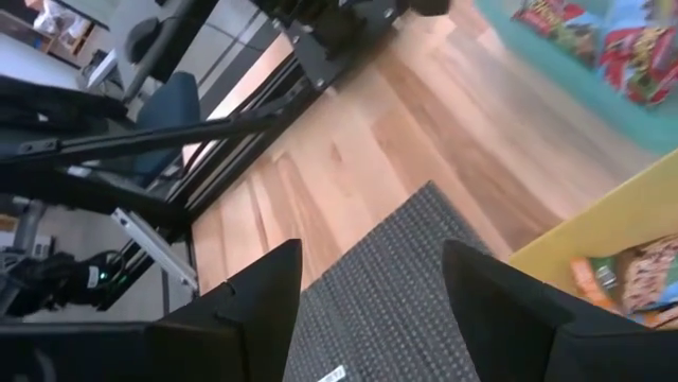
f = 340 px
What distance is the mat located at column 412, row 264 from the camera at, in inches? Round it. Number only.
12
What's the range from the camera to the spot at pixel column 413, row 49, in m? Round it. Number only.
0.36
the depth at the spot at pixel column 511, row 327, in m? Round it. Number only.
0.07
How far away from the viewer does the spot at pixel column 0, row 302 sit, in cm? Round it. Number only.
50
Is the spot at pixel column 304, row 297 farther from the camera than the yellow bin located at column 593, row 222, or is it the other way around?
spot at pixel column 304, row 297
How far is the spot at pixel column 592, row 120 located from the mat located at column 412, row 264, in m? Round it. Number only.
0.17
